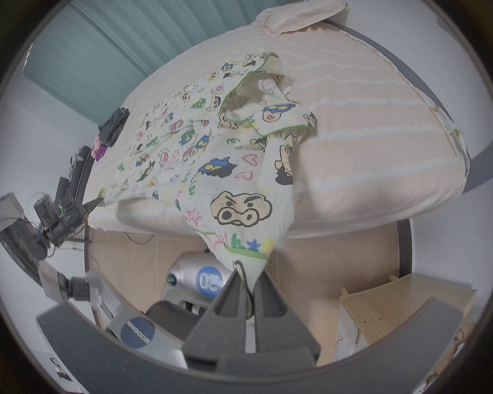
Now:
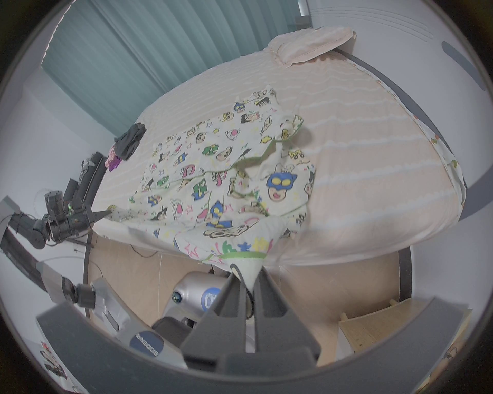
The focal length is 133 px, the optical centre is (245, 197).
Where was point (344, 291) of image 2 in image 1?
[343, 265]
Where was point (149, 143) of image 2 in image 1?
[134, 123]
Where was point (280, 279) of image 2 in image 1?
[277, 255]
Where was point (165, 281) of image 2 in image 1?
[162, 265]
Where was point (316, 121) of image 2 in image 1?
[309, 81]
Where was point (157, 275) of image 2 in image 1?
[154, 260]
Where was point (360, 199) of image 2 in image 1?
[362, 157]
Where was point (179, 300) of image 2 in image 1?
[174, 282]
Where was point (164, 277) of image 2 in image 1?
[161, 262]
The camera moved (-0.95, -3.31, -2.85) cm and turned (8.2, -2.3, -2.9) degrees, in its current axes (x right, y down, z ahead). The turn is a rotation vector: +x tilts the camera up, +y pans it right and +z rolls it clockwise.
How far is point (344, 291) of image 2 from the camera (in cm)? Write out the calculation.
In image 1: (343, 265)
Lens distortion: too large to triangulate
Depth ≈ 41.2 cm
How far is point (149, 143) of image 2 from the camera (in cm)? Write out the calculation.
In image 1: (134, 123)
Lens distortion: too large to triangulate
Depth ≈ 57.4 cm
